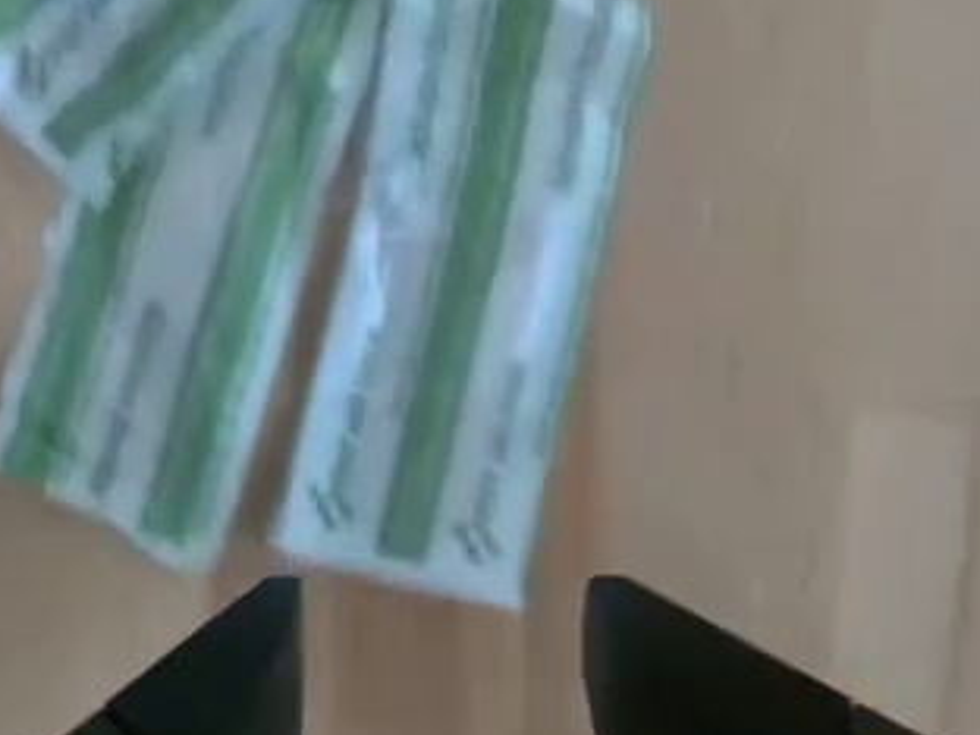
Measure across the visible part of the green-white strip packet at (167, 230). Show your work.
True size ≈ 3.1 cm
Opposite edges: (80, 204), (302, 272)
Size in the image = sqrt((302 - 80)^2 + (272 - 204)^2) = 232 px
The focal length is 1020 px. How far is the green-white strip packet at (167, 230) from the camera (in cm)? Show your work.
Depth = focal length * true size / size in the image = 1020 * 3.1 / 232 = 13.6 cm
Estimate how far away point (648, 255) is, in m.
0.138
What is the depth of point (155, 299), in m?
0.136
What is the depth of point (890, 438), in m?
0.141
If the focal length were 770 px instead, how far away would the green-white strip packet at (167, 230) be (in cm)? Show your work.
Depth = focal length * true size / size in the image = 770 * 3.1 / 232 = 10.3 cm
